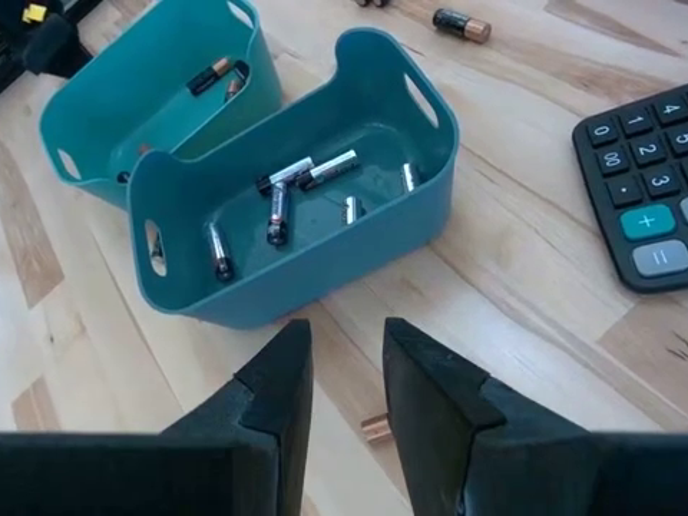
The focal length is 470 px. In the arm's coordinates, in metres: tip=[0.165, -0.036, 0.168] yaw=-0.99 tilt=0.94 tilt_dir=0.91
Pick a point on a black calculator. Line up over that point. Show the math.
Black calculator: pixel (664, 148)
Going straight down, the gripper lands at: (449, 443)
Error right in the image ~ 0.139 m
Error up in the image ~ 0.142 m
Image right, in the arm's axes = (cos(yaw), sin(yaw)) = (cos(-0.99), sin(-0.99)) = (0.549, -0.836)
Image up, in the arm's axes = (-sin(yaw), cos(yaw)) = (0.836, 0.549)
Move = error right * image right + error up * image up = 0.139 * (0.549, -0.836) + 0.142 * (0.836, 0.549) = (0.195, -0.038) m
Target = tip + move = (0.165, -0.036) + (0.195, -0.038) = (0.360, -0.074) m
Distance to move = sqrt(0.195**2 + (-0.038)**2) = 0.199 m
Already lined up (within 0.02 m)? 0.199 >= 0.02, so no
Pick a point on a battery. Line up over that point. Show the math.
Battery: pixel (275, 235)
Going straight down, the gripper lands at: (449, 443)
Error right in the image ~ -0.100 m
Error up in the image ~ 0.145 m
Image right, in the arm's axes = (cos(yaw), sin(yaw)) = (cos(-0.99), sin(-0.99)) = (0.549, -0.836)
Image up, in the arm's axes = (-sin(yaw), cos(yaw)) = (0.836, 0.549)
Move = error right * image right + error up * image up = -0.100 * (0.549, -0.836) + 0.145 * (0.836, 0.549) = (0.066, 0.163) m
Target = tip + move = (0.165, -0.036) + (0.066, 0.163) = (0.231, 0.127) m
Distance to move = sqrt(0.066**2 + 0.163**2) = 0.176 m
Already lined up (within 0.02 m)? 0.176 >= 0.02, so no
